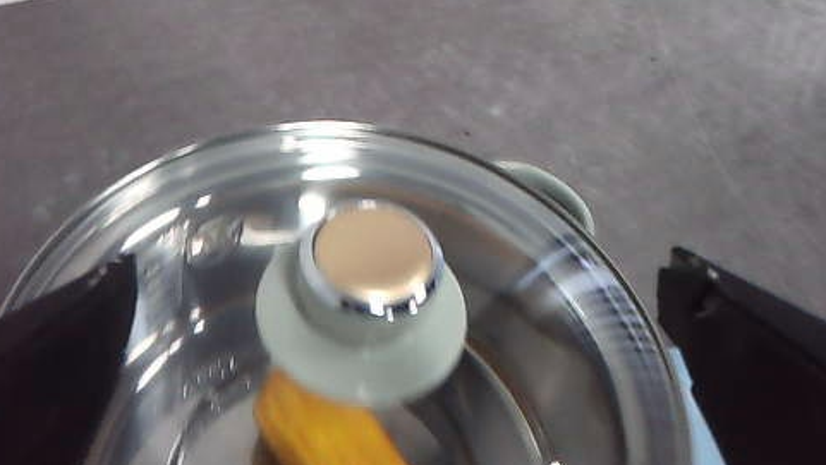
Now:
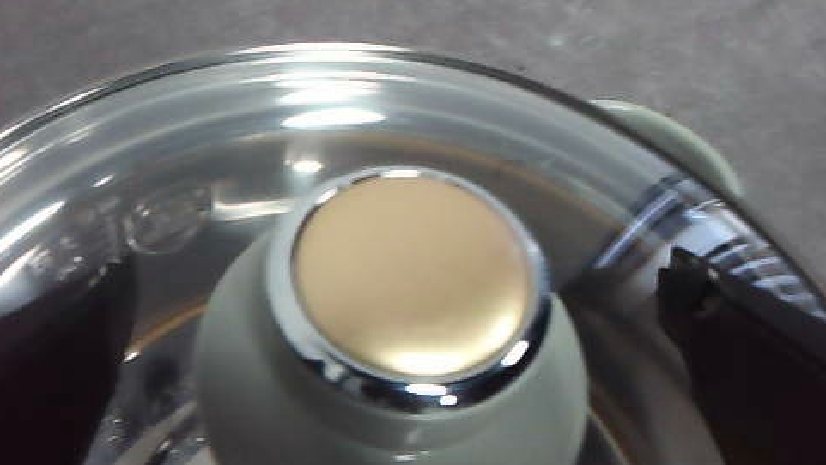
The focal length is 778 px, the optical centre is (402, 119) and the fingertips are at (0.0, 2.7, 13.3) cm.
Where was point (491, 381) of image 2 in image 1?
[409, 308]
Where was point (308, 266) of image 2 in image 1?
[321, 251]
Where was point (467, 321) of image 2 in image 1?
[399, 279]
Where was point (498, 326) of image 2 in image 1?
[413, 282]
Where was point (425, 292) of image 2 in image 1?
[379, 265]
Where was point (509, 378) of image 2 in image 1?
[418, 308]
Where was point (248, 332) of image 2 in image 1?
[286, 291]
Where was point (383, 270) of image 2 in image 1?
[359, 254]
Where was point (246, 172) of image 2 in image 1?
[269, 207]
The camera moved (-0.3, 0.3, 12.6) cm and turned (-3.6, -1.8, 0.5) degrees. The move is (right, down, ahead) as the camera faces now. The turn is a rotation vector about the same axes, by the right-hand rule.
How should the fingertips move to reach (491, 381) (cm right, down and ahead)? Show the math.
In image 1: (409, 308)
Lens distortion: small
With the camera's turn undone = (409, 308) rotated by (3.6, 1.8, -0.5) degrees = (435, 257)
Disparity in y = 257 - 381 = -124 px
Pixels from centre = 257 - 119 = 138 px
Depth = (focal length × move down - pixels from centre × move ahead) / disparity = (778 × 0.3 - 138 × 12.6) / (-124) = (233.4 - 1738.8) / (-124) = -1505.4 / (-124) = 12.1 cm
Right of the camera = (x - centre x) × depth / focal length = (491 - 402) × 12.1 / 778 = 1.4 cm
Down from the camera = (y - centre y) × depth / focal length = (381 - 119) × 12.1 / 778 = 4.1 cm
Offset = (right, down, depth) - fingertips = (1.4, 4.1, 12.1) - (0.0, 2.7, 13.3) = (1.4, 1.4, -1.2) cm
Would the fingertips close on that exact spot? yes
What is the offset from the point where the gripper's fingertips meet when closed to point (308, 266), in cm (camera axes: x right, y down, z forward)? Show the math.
In image 1: (321, 251)
Lens distortion: small
With the camera's turn undone = (321, 251) rotated by (3.6, 1.8, -0.5) degrees = (347, 201)
Disparity in y = 201 - 266 = -65 px
Pixels from centre = 201 - 119 = 82 px
Depth = (focal length × move down - pixels from centre × move ahead) / disparity = (778 × 0.3 - 82 × 12.6) / (-65) = (233.4 - 1033.2) / (-65) = -799.8 / (-65) = 12.3 cm
Right of the camera = (x - centre x) × depth / focal length = (308 - 402) × 12.3 / 778 = -1.5 cm
Down from the camera = (y - centre y) × depth / focal length = (266 - 119) × 12.3 / 778 = 2.3 cm
Offset = (right, down, depth) - fingertips = (-1.5, 2.3, 12.3) - (0.0, 2.7, 13.3) = (-1.5, -0.4, -1.0) cm
Would the fingertips close on that exact spot? yes
